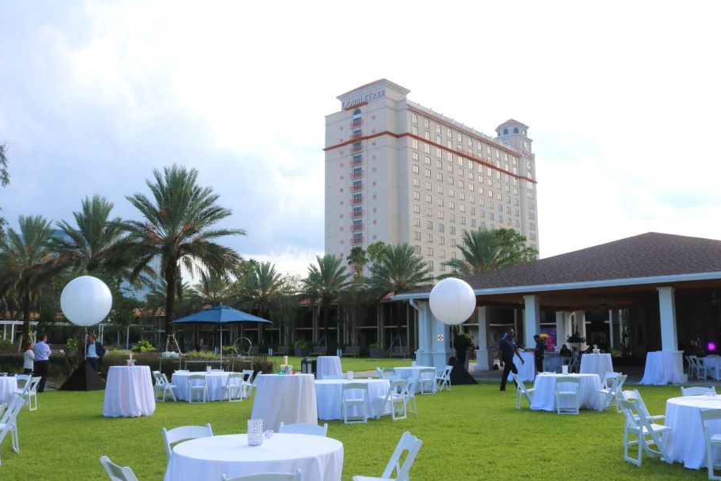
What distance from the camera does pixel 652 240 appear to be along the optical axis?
80.7ft

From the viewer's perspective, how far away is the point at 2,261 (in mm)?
37024

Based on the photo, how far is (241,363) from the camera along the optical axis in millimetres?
22390

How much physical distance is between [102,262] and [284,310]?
24819 mm

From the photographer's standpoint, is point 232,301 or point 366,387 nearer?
point 366,387

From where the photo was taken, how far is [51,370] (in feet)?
72.1

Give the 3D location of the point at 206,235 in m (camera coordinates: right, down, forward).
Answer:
(-6.88, -0.22, 28.57)

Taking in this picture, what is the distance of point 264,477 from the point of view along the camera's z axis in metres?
3.73

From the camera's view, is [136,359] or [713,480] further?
[136,359]

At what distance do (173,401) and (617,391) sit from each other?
35.5 ft

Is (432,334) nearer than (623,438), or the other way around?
(623,438)

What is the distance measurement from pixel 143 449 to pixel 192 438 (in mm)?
3106

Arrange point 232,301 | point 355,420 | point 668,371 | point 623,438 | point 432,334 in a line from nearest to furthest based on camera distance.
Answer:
point 623,438
point 355,420
point 668,371
point 432,334
point 232,301

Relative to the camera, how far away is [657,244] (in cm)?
2360

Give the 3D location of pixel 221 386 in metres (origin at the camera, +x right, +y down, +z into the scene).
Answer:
(-3.61, 3.79, 16.61)

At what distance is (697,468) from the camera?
23.1ft

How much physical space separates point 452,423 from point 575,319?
33.7m

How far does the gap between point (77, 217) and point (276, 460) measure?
31.1m

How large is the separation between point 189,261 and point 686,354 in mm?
21115

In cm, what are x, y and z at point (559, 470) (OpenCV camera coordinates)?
(227, 263, 731)

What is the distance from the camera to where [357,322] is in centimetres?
5100

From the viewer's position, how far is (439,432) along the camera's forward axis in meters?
10.2

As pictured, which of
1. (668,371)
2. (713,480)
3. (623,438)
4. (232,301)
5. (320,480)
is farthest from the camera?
(232,301)
